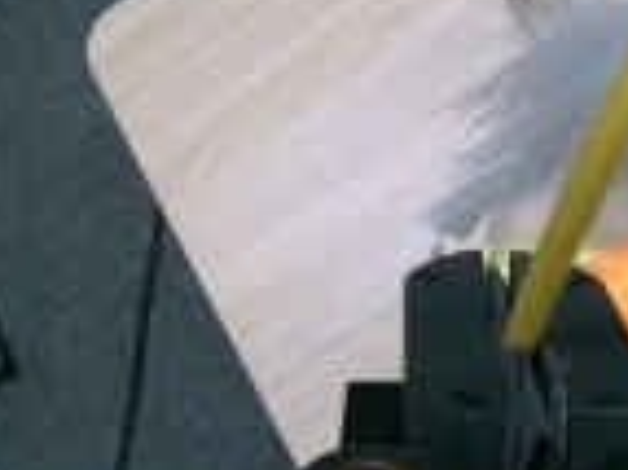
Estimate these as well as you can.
Operator: Please tell me the depth of the surface at (436, 90) as seen from the camera. In feet, please. Leave out the unit.
Robot: 1.5
Operator: Report the depth difference of the surface at (6, 445) with respect to the surface at (454, 151). In feet, please. Leave out the unit.
Robot: 2.6
Operator: Depth-wise, which is further back, the surface at (423, 432) or the surface at (54, 98)?
Robot: surface at (54, 98)
Operator: Please compute the straight-line distance between the surface at (454, 151) and the surface at (54, 98). In feet, please. Leave out the unit.
Robot: 3.1
Operator: Can you tell how far the surface at (68, 362) is from the camera? In feet, please. Leave out the unit.
Robot: 4.1
Operator: Please report the distance between the lens and the surface at (81, 357). In feet, please. Leave out the unit.
Robot: 4.0
Operator: what's the real distance the surface at (436, 90) to the surface at (81, 357)
In feet, please. Leave out the unit.
Robot: 2.8
